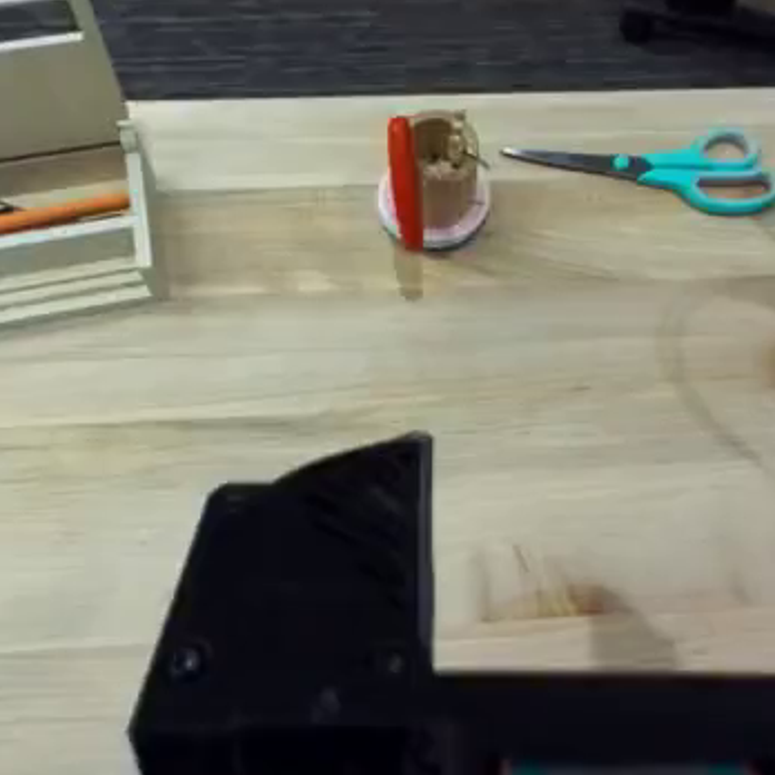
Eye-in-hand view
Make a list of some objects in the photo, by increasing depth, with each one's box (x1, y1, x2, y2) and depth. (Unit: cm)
orange handled tool: [387, 116, 423, 252], 46.6 cm
twine spool: [379, 111, 490, 252], 53.7 cm

